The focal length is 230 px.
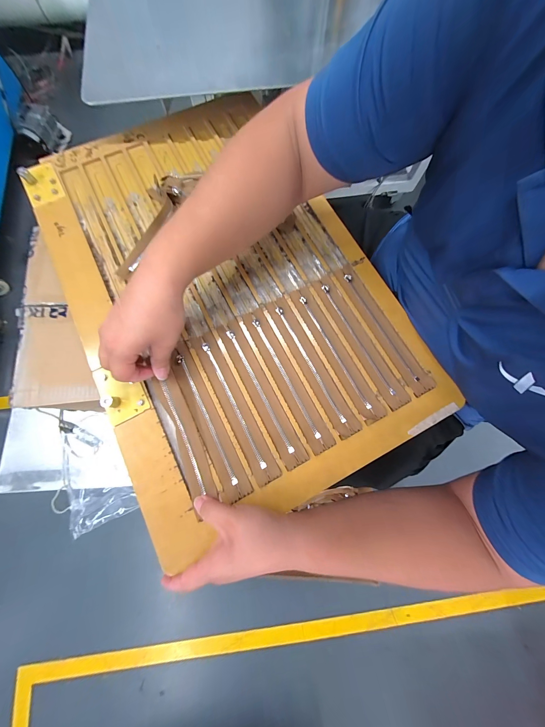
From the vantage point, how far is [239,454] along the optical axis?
0.311 metres

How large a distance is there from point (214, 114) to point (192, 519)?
685 mm

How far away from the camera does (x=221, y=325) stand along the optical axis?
354 mm

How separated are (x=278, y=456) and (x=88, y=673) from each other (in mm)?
1315

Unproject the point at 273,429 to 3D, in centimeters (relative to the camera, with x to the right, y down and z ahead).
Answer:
(0.2, 8.9, 31.9)

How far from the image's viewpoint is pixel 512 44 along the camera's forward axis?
147 millimetres

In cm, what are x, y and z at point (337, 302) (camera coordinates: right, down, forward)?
(10.0, -9.5, 36.4)

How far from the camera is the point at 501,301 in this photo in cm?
21.3

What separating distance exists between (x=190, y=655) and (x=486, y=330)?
1.397 metres

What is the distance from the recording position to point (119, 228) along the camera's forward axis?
1.297ft

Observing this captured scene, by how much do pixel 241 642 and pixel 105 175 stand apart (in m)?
1.468

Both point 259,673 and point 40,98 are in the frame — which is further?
point 40,98

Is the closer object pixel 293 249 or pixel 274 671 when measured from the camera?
pixel 293 249

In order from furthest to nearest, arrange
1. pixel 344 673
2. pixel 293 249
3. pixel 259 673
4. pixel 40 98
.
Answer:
pixel 40 98 > pixel 344 673 > pixel 259 673 > pixel 293 249

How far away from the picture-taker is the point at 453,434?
16.03 inches

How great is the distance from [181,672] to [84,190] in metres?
1.657

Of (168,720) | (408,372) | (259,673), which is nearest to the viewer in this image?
(408,372)

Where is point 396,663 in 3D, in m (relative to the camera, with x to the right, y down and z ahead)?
(0.634, 1.536, 1.200)

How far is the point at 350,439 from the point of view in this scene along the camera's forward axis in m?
0.314

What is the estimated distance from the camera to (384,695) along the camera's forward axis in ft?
3.609

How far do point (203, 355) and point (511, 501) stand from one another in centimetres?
39.1

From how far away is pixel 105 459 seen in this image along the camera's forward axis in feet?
1.625

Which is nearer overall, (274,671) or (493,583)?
(493,583)
